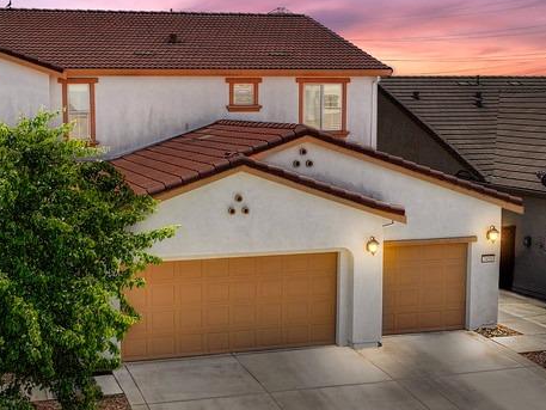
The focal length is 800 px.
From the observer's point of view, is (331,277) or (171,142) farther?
(171,142)

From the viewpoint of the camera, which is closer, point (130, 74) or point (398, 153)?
point (130, 74)

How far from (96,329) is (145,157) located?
437 inches

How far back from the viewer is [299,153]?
667 inches

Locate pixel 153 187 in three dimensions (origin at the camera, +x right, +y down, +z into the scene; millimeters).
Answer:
(-2287, -343, 15063)

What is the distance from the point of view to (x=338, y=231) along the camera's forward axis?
1626 centimetres

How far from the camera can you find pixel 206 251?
604 inches

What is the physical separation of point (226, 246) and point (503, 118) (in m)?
14.4

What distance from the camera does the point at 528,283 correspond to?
2207 cm

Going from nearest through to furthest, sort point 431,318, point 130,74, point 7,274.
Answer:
point 7,274, point 431,318, point 130,74

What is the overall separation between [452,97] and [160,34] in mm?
11007

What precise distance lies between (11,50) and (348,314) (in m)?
11.0

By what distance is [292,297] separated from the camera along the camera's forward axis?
1657 centimetres

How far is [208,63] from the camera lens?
22.3 meters

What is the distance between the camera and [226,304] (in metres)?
16.1

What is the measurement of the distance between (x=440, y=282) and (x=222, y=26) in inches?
468

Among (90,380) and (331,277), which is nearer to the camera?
(90,380)

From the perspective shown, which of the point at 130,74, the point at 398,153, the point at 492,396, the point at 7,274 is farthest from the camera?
the point at 398,153

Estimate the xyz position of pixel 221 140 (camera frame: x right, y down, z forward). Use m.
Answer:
(-1.23, -1.52, 18.78)

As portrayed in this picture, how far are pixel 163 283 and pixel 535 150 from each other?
12906 mm

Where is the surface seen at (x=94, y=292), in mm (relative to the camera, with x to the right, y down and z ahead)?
(-2044, 1000, 8978)

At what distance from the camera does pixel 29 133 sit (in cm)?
962

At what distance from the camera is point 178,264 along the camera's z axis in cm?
1561
